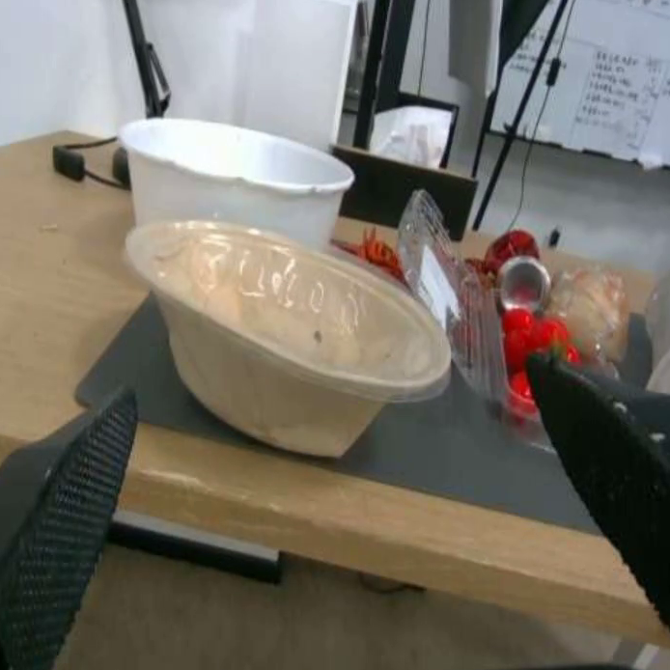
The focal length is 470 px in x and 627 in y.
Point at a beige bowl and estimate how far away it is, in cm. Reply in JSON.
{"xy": [284, 359], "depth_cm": 21.0}
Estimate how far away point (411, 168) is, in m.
0.68
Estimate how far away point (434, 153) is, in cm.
71.6
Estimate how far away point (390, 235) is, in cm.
68.0
